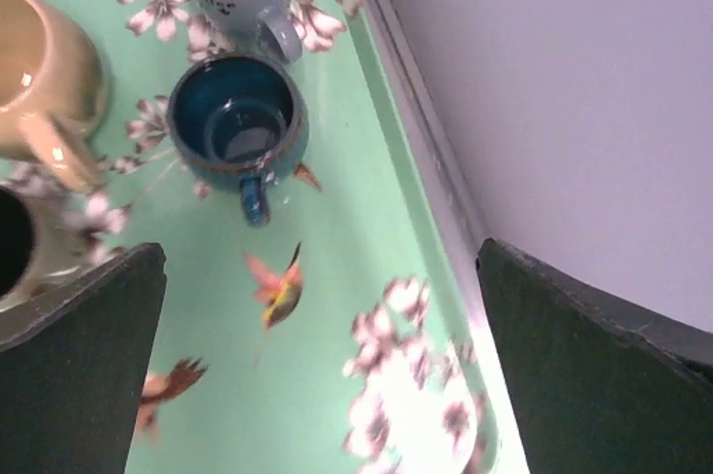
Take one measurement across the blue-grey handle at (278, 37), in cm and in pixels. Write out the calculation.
Real size ≈ 3.4 cm
Endpoints: (265, 10), (290, 61)
Size in the image = √((290 - 265)² + (61 - 10)²) = 57 px
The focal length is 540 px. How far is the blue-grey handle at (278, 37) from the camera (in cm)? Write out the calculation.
Depth = focal length × real size / size in the image = 540 × 3.4 / 57 = 32.2 cm
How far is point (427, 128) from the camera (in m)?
0.396
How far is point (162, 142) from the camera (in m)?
0.380
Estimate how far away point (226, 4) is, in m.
0.316
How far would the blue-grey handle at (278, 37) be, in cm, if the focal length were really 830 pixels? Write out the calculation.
Depth = focal length × real size / size in the image = 830 × 3.4 / 57 = 49.5 cm
